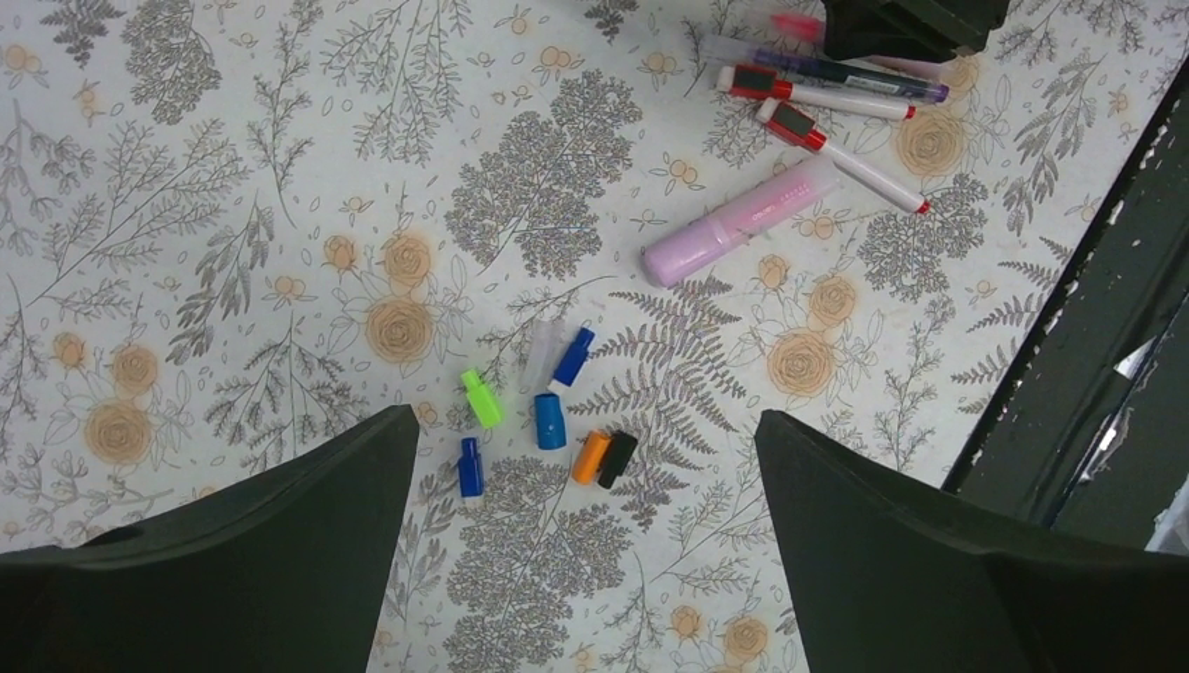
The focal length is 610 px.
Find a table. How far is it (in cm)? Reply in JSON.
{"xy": [212, 211], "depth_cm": 34.6}
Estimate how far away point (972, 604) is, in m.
0.065
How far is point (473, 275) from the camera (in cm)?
35.1
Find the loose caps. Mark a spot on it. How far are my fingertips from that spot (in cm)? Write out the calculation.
Where the fingertips would meet: pixel (588, 419), depth: about 14.9 cm
Loose caps: pixel (547, 422), depth: about 34.6 cm
Ahead = object depth - fingertip depth = 34.6 - 14.9 = 19.7 cm
Right of the fingertips: about -2.6 cm
Down from the fingertips: about 2.7 cm
Total distance = sqrt(ahead^2 + right^2 + down^2) = sqrt(19.7^2 + (-2.6)^2 + 2.7^2) = 20.1 cm
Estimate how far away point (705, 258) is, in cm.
33.4
